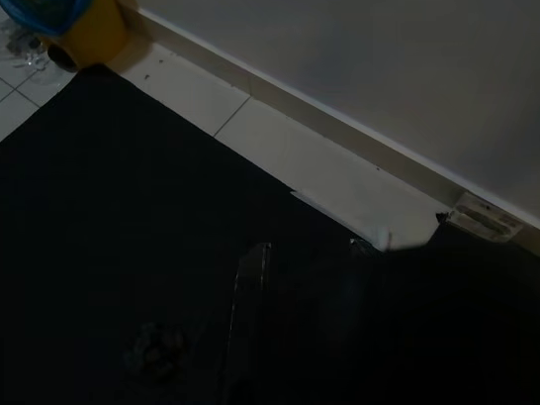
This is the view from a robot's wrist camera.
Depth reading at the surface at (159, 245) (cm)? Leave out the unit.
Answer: 83.2
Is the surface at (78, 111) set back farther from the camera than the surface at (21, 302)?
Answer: yes
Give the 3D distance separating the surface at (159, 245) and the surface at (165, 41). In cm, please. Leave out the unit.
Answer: 54.9
